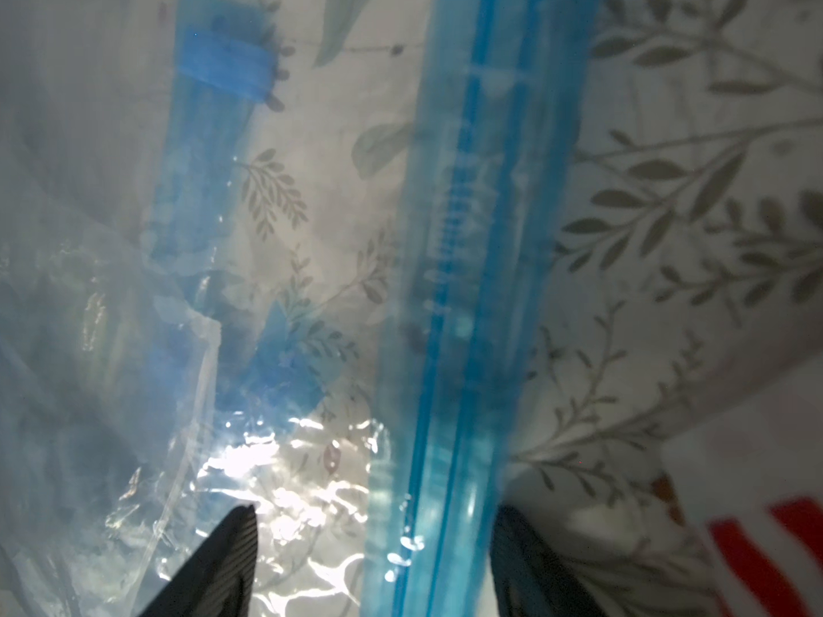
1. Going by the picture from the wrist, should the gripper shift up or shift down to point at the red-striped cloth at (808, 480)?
up
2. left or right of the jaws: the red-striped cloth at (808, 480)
right
